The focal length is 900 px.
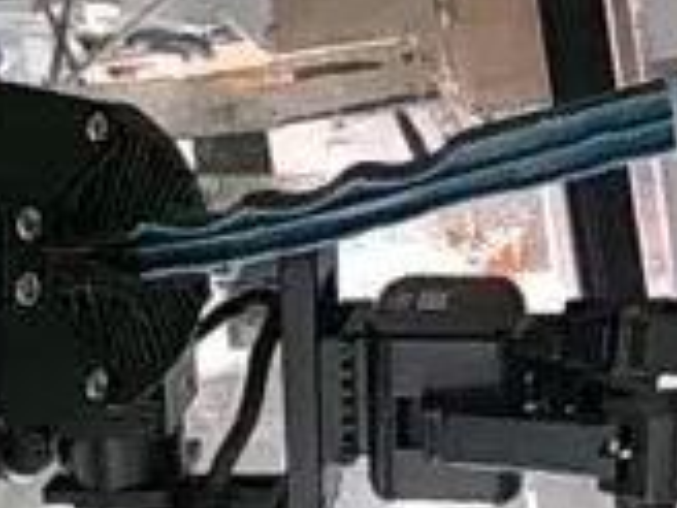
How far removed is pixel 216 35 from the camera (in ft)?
2.013

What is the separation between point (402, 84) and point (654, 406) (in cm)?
39.2

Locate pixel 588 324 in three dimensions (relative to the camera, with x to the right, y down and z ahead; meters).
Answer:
(0.084, 0.024, 0.291)

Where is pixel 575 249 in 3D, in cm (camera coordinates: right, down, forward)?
(14.5, -0.3, 53.0)

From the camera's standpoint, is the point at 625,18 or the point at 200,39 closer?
the point at 625,18

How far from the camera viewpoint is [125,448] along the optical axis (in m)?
0.310

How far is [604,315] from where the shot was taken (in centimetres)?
28.9

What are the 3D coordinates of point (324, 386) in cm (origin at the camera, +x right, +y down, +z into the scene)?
(-0.3, 4.1, 28.4)

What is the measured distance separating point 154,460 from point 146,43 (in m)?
0.378

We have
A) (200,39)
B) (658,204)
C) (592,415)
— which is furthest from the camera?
(200,39)

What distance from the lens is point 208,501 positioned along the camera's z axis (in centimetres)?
31.3

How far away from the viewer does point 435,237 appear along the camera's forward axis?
0.598 m

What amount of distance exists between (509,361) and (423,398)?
2.8 centimetres

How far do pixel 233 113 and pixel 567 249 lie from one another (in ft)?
0.787

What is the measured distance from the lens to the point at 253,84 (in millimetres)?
613

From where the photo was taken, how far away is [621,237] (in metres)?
0.515

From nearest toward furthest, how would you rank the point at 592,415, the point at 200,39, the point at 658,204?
the point at 592,415 → the point at 658,204 → the point at 200,39

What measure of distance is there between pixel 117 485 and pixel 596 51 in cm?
36.7

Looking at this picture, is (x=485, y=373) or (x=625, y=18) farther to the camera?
(x=625, y=18)

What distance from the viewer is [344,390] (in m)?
0.281

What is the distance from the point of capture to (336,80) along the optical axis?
1.976ft

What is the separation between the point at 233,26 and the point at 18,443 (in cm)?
37.8
